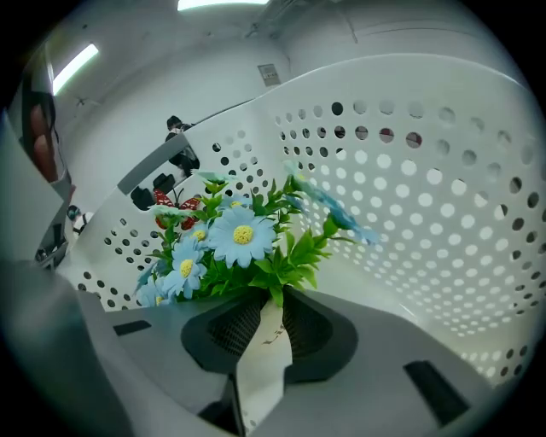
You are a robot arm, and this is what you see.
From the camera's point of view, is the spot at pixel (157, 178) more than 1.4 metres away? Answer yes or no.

yes

